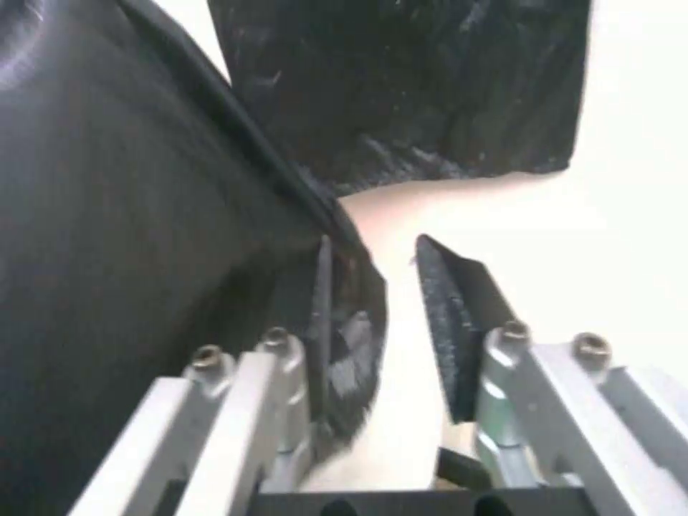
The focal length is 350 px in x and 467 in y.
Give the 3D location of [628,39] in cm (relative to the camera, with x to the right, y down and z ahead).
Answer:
(19.6, -11.3, 23.8)

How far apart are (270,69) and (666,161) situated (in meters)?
0.333

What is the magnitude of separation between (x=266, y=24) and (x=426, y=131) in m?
0.162

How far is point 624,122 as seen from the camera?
0.863 ft

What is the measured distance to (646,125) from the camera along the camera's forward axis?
25.7 centimetres

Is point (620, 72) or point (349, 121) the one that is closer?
point (620, 72)

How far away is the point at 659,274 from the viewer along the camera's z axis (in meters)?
0.302

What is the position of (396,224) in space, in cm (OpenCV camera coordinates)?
(5.9, -2.8, 39.5)

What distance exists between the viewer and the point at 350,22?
0.293 metres

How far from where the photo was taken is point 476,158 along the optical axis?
0.323m

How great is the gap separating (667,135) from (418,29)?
19.5cm

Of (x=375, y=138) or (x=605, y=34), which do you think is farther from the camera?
(x=375, y=138)

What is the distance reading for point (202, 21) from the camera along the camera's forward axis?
34.3 centimetres

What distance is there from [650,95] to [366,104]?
21.6cm

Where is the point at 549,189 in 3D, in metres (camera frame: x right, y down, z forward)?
(0.184, -0.046, 0.312)

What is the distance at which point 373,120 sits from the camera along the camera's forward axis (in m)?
0.336

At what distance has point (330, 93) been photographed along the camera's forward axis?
1.081ft

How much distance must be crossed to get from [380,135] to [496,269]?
16.3cm

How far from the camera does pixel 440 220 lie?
1.222 ft

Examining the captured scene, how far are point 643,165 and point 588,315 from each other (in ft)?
0.408
